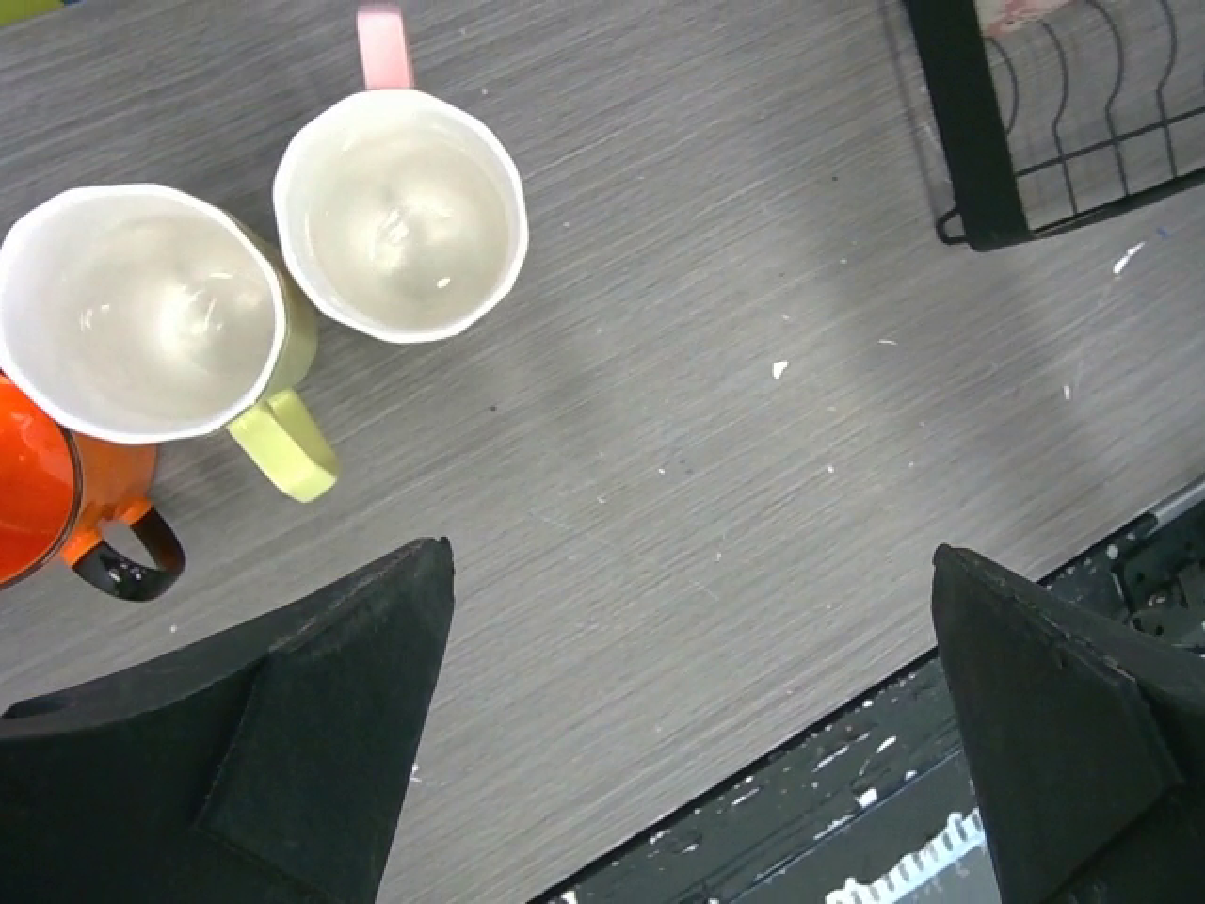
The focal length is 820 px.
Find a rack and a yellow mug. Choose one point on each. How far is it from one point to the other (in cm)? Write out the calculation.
Rack: at (1128, 98), depth ≈ 47.1 cm
Yellow mug: at (147, 309), depth ≈ 27.1 cm
Gap in the image plane ≈ 46.3 cm
Depth gap = 47.1 − 27.1 = 20.0 cm
Distance = √(gap in the image plane² + depth gap²) = √(46.3² + 20.0²) = 50.4 cm
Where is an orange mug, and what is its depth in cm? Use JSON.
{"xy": [19, 484], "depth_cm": 34.1}
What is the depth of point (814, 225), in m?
0.430
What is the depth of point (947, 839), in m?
0.497
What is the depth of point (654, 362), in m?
0.416
